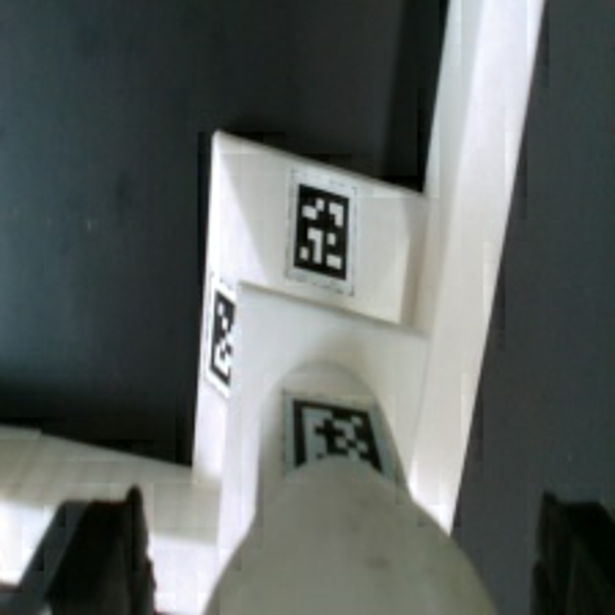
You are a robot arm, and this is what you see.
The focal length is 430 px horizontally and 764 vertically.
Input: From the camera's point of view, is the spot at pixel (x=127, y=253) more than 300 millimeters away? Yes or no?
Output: No.
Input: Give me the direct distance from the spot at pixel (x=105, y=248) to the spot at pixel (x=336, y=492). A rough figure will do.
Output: 139 millimeters.
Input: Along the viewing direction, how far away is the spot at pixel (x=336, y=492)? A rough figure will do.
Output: 72 millimeters.
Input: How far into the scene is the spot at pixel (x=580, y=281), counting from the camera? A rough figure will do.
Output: 196 millimeters.
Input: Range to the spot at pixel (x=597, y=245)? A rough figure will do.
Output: 193 millimeters.
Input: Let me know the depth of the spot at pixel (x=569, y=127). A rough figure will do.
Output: 183 millimeters.
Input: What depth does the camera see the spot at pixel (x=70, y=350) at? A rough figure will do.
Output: 182 millimeters.
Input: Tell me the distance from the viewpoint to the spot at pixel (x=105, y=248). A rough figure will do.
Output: 176 millimeters.
